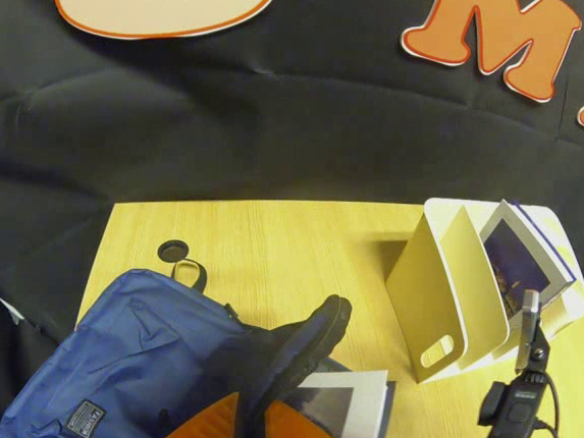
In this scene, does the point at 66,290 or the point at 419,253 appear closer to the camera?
the point at 419,253

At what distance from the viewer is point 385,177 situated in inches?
24.75

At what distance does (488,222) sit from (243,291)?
0.42 m

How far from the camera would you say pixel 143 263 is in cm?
52.9

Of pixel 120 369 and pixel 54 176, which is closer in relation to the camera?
pixel 120 369

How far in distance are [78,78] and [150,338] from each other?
415 millimetres

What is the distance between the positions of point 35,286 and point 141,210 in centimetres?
35.7

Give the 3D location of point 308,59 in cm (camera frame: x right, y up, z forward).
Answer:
(3.1, 25.1, 40.4)

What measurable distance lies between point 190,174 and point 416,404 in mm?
585

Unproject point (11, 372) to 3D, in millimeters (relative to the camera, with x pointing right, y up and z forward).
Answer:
(-629, -376, 454)

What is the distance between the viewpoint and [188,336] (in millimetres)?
340

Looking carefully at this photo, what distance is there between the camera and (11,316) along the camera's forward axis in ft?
1.81

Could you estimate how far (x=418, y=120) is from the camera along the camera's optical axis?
0.51m

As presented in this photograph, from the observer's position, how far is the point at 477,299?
0.43 metres

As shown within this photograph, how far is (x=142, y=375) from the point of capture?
0.29m

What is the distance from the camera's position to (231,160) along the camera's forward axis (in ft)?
1.83

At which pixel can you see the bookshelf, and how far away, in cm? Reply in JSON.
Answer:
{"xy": [446, 295], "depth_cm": 39.3}
